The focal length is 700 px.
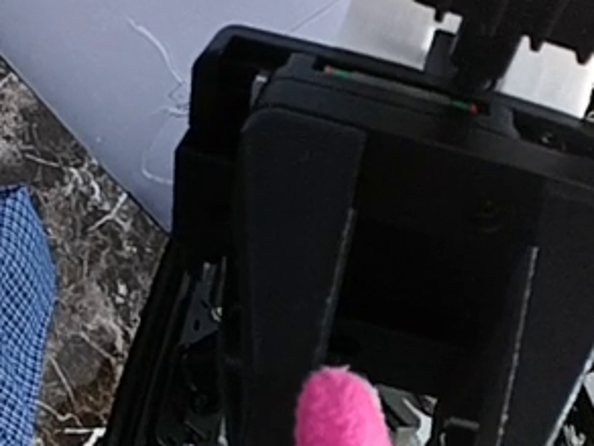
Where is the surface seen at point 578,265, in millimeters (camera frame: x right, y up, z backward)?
(45, -7, -106)

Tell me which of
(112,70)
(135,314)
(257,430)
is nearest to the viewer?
(257,430)

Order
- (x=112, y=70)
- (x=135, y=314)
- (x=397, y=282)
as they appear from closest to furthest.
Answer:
(x=397, y=282) < (x=135, y=314) < (x=112, y=70)

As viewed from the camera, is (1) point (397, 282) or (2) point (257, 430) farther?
(1) point (397, 282)

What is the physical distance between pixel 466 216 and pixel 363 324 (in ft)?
0.121

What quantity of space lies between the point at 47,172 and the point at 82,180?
4.5 centimetres

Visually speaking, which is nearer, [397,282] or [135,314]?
[397,282]

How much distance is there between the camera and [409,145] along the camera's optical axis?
118 mm

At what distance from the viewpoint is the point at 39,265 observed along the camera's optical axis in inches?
18.11

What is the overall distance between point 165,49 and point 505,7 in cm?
61.2

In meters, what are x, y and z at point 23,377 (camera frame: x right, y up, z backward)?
(-0.179, -0.099, -0.425)

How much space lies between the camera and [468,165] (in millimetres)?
118

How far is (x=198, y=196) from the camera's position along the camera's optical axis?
150 millimetres

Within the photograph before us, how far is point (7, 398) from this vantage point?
1.311ft

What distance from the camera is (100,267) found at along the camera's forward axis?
1.992 ft

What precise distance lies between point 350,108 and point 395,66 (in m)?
0.023

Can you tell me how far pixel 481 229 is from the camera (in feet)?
0.411

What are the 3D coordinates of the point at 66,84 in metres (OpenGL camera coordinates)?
(-0.238, 0.144, -0.688)

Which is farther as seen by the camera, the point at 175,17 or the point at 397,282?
the point at 175,17

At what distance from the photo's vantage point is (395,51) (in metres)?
0.165

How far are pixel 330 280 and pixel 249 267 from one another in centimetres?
1.2

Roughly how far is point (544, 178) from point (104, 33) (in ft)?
2.037

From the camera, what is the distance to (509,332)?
0.334 feet
